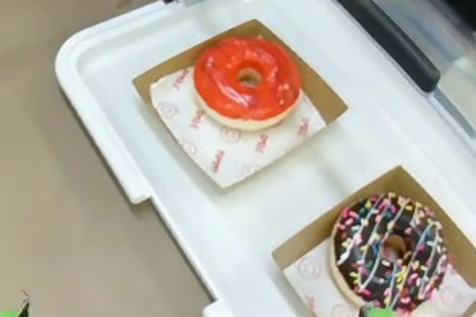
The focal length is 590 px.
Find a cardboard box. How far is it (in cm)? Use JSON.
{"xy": [467, 261], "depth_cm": 42.5}
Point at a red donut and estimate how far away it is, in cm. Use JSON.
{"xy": [248, 78], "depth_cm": 50.0}
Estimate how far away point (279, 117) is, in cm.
48.6
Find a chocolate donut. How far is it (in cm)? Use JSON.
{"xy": [387, 261], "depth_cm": 41.4}
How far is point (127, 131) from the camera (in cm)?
49.8
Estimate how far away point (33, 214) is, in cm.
46.3
